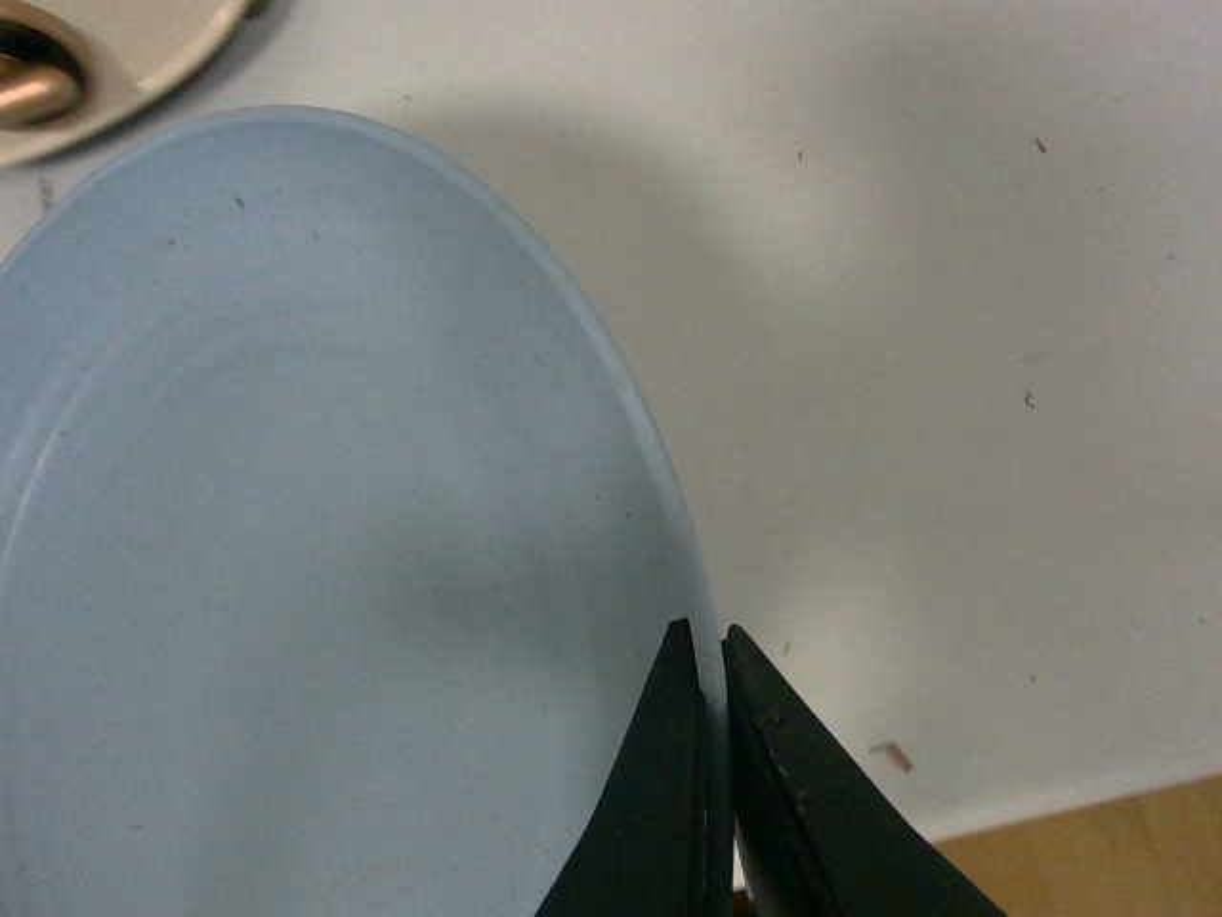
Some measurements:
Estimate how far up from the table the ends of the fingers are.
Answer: 8.3cm
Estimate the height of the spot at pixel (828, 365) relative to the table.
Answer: 0.0cm
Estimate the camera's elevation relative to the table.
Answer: 18.6cm
